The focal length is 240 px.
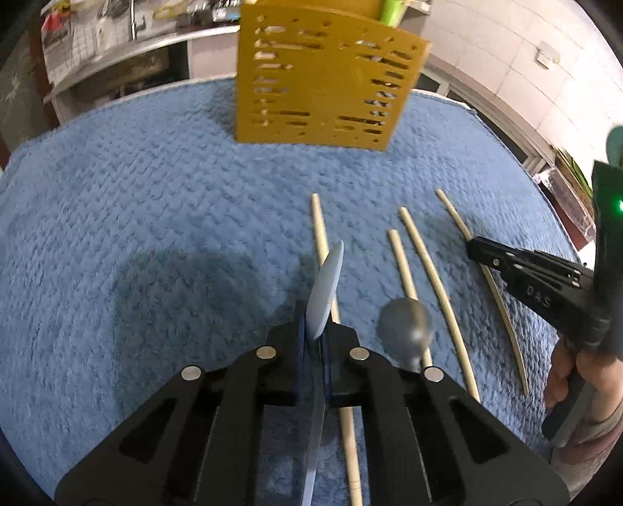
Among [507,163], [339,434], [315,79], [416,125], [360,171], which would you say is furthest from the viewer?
[507,163]

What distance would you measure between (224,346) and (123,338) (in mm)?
66

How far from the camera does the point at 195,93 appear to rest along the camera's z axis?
246 mm

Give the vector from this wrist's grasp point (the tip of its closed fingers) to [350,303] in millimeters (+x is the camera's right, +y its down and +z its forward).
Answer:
(24, -1, 12)

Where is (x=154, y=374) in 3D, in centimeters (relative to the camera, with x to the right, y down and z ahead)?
(-8.6, 6.9, 9.8)

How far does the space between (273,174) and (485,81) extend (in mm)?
1656

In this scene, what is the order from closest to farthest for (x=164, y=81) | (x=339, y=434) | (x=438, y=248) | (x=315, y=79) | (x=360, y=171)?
(x=339, y=434) → (x=315, y=79) → (x=438, y=248) → (x=360, y=171) → (x=164, y=81)

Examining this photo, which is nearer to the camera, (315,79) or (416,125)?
(315,79)

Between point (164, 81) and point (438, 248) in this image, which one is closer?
point (438, 248)

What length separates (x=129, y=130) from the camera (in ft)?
0.63

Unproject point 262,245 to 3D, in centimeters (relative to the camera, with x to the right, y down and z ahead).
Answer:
(-3.1, -0.2, 15.1)

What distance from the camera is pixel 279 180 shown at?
18.2 cm

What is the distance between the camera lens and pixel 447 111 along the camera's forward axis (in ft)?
1.24

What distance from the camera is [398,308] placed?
143mm

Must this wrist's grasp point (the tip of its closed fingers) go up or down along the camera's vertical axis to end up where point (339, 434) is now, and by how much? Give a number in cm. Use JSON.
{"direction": "down", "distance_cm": 6.6}

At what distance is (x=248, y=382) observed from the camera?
60 millimetres

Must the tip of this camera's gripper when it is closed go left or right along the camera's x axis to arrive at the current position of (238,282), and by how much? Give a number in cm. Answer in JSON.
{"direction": "left", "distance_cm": 4.3}

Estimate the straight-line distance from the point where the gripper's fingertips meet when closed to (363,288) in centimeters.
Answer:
4.0

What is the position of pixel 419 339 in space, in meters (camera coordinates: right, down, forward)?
(0.068, 0.057, 0.133)

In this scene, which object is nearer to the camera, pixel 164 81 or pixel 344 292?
pixel 344 292

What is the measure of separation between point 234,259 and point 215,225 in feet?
0.10

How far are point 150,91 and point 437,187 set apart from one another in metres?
0.41

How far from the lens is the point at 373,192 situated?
0.644 feet

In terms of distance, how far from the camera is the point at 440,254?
0.18 metres

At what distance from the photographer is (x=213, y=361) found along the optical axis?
110mm

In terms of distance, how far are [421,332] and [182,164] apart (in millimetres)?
223

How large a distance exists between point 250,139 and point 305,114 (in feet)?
0.18
